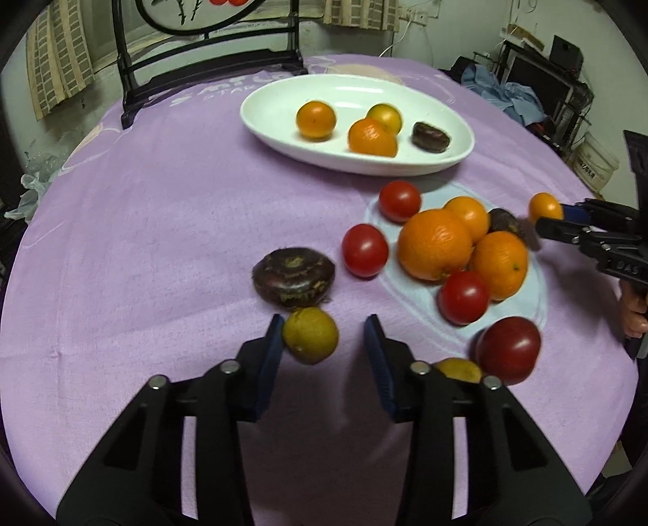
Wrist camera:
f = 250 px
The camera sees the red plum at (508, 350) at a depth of 9 centimeters.
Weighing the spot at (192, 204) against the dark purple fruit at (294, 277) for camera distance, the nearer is the dark purple fruit at (294, 277).
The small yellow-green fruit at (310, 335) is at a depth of 10 centimeters.
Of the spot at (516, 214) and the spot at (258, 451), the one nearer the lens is the spot at (258, 451).
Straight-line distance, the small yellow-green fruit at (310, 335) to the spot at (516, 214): 23 centimeters.
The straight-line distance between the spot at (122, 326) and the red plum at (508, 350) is 22 centimeters.
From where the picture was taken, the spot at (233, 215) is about 17 centimeters away.
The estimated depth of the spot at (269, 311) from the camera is 13 centimeters.
